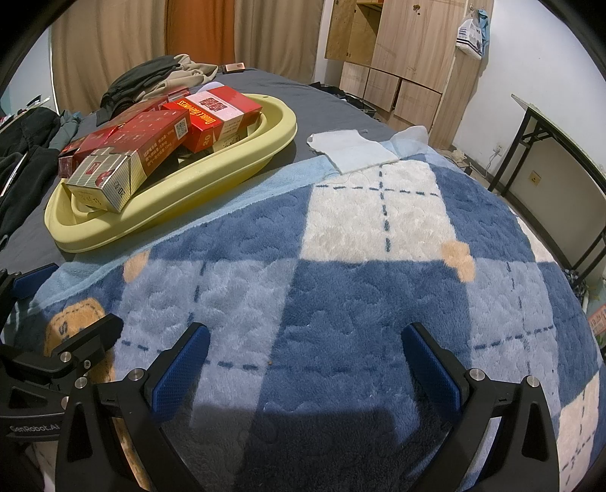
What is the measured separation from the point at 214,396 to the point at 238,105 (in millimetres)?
257

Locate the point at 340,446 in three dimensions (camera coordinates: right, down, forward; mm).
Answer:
(16, 81, 80)

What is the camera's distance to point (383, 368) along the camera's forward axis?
0.10 meters

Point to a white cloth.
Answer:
(352, 151)

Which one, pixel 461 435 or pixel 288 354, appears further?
pixel 288 354

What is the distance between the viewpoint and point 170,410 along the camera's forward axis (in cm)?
6.1

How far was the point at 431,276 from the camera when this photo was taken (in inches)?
5.24

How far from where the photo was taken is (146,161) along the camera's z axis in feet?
0.46

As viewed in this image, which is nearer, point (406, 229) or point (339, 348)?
point (339, 348)

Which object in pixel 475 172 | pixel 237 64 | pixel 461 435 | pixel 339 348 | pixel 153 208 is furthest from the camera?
pixel 475 172

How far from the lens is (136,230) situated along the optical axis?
0.496 feet

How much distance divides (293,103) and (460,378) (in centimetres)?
39.7

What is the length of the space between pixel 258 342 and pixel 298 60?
93.75 inches

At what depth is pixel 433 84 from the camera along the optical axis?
3.736ft

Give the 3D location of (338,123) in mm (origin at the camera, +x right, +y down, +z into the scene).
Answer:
(45, -182, 275)

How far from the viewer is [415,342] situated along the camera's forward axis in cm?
9.6

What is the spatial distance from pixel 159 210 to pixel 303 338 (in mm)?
134

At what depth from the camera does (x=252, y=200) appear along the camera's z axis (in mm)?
172
